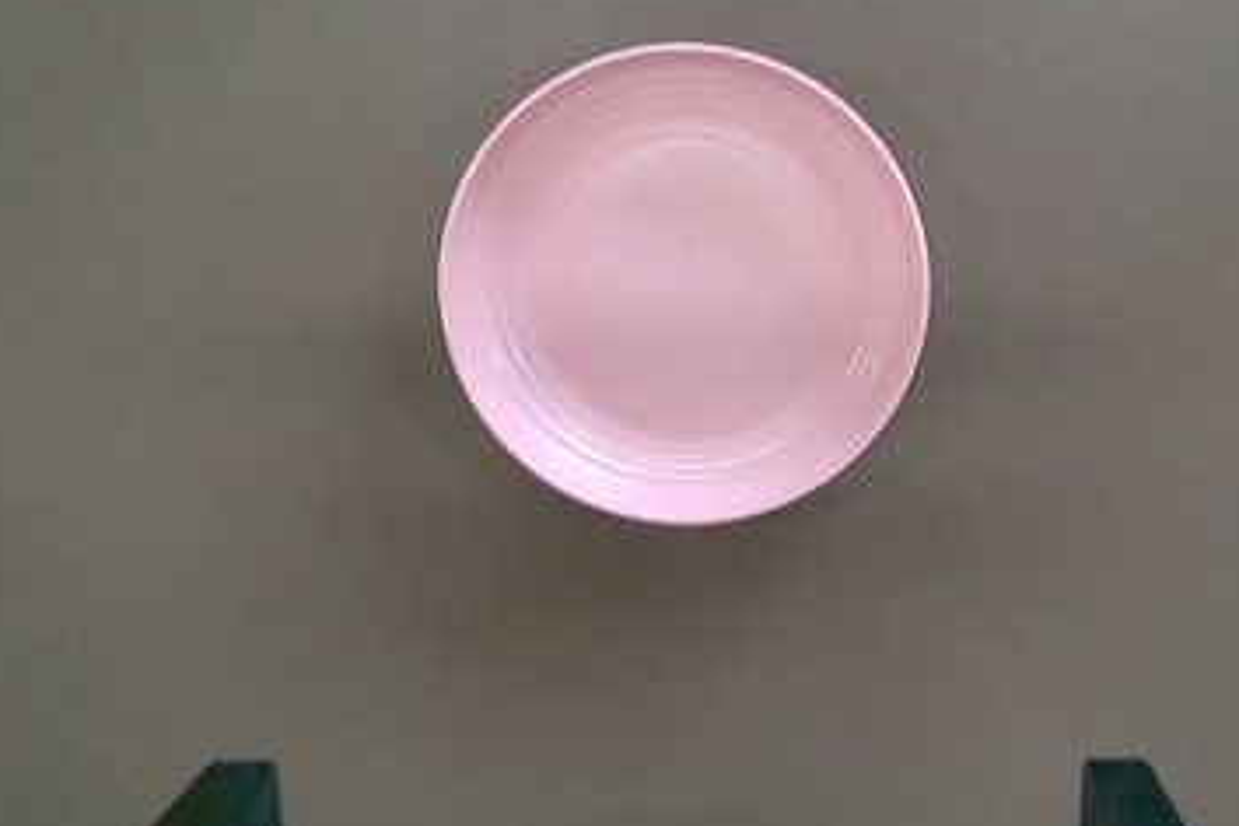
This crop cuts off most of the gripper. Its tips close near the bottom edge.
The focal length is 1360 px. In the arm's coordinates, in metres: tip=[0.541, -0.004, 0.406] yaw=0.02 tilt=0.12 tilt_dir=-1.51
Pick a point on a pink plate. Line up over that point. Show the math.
Pink plate: at (684, 264)
Where the gripper would land: (741, 228)
Gap right in the picture: about -0.024 m
Gap up in the picture: about -0.015 m
Picture right, in the arm's axes = (cos(yaw), sin(yaw)) = (cos(0.02), sin(0.02)) = (1.000, 0.020)
Picture up, in the arm's axes = (-sin(yaw), cos(yaw)) = (-0.020, 1.000)
Move = gap right * picture right + gap up * picture up = -0.024 * (1.000, 0.020) + (-0.015) * (-0.020, 1.000) = (-0.024, -0.015) m
Target = tip + move = (0.541, -0.004) + (-0.024, -0.015) = (0.517, -0.019) m
Distance to move = sqrt((-0.024)^2 + (-0.015)^2) = 0.028 m
Lined up before moving (within 0.02 m)? 0.028 >= 0.02, so no
